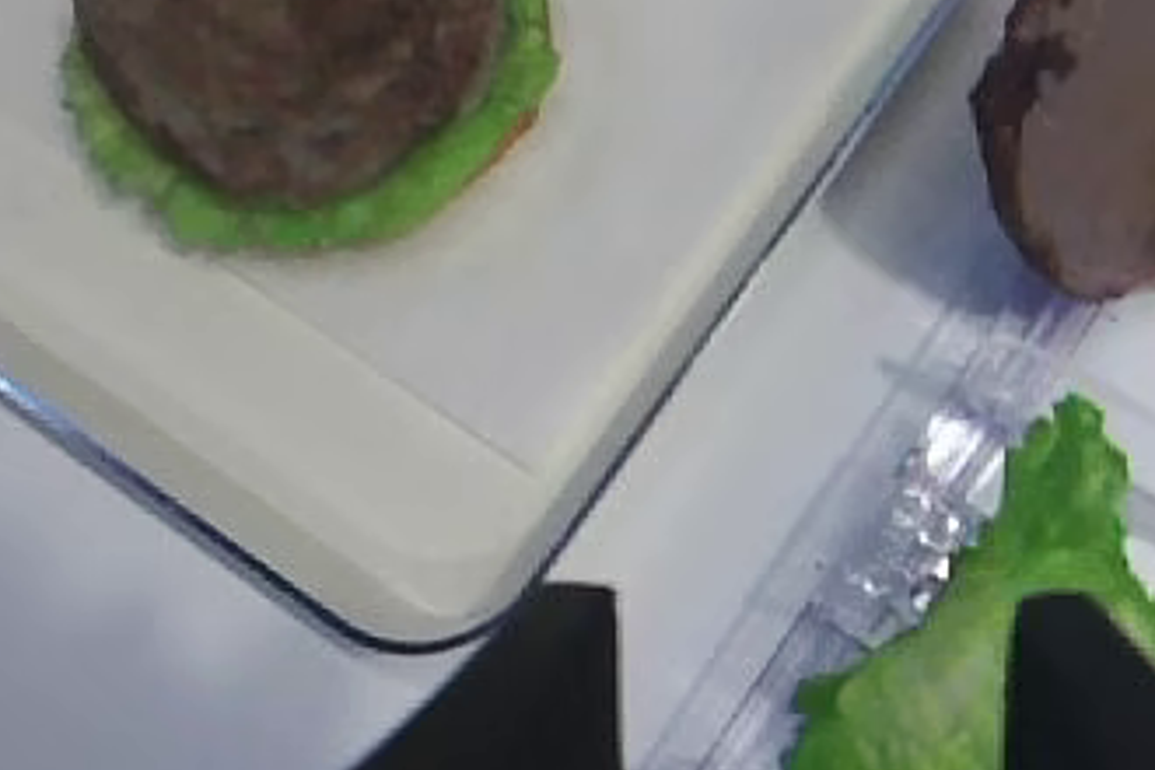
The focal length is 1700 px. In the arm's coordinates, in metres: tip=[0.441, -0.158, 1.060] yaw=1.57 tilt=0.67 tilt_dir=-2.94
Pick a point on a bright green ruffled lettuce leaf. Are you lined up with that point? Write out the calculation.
Bright green ruffled lettuce leaf: at (957, 670)
Where the gripper would land if lowered vertically: (1011, 766)
Error right in the picture ≈ -0.006 m
Error up in the picture ≈ 0.015 m
Picture right, in the arm's axes = (cos(yaw), sin(yaw)) = (cos(1.57), sin(1.57)) = (0.001, 1.000)
Picture up, in the arm's axes = (-sin(yaw), cos(yaw)) = (-1.000, 0.001)
Move = error right · picture right + error up · picture up = -0.006 · (0.001, 1.000) + 0.015 · (-1.000, 0.001) = (-0.015, -0.006) m
New position = tip + move = (0.441, -0.158) + (-0.015, -0.006) = (0.426, -0.164) m
Distance to move = √((-0.015)² + (-0.006)²) = 0.016 m
Lined up (within 0.02 m)? 0.016 < 0.02, so yes
